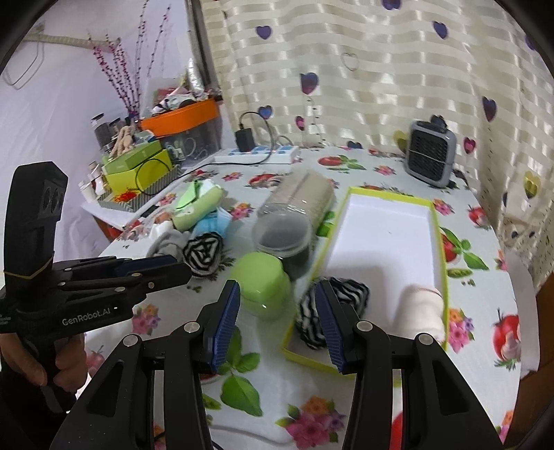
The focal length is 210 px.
The 3D distance between the point at [300, 245] and the point at [311, 119] comes to 48.1 cm.
In this image, the depth of the point at [228, 161] is roughly 61.7 cm.
The point at [222, 320] sits 8.4 cm from the camera.
The 3D distance between the point at [437, 155] and the point at [228, 161] comes to 56.5 cm.
Measured from the camera, the point at [209, 314] is 8.9 cm away.
The distance between the lens and the point at [300, 245] is 22.9 cm.
The point at [222, 320] and the point at [370, 152] sit about 60.7 cm from each other.
Ranking the point at [437, 155] and the point at [370, 152] by depth, the farther comes out as the point at [370, 152].
